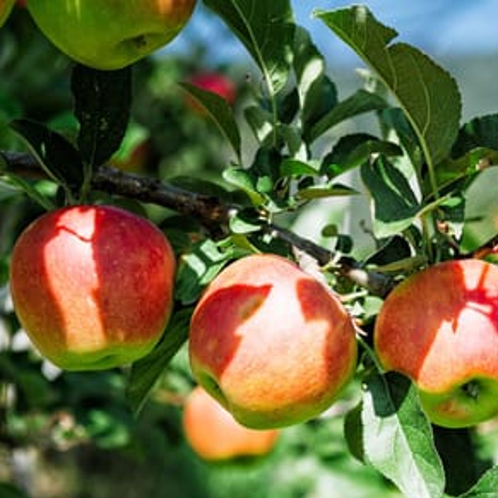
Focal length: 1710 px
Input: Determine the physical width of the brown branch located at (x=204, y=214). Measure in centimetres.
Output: 1.2 centimetres.
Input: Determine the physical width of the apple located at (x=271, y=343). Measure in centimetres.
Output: 7.5 centimetres.
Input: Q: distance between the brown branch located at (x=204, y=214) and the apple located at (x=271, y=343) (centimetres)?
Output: 10.0 centimetres.
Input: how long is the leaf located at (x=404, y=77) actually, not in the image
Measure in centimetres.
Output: 7.4 centimetres.
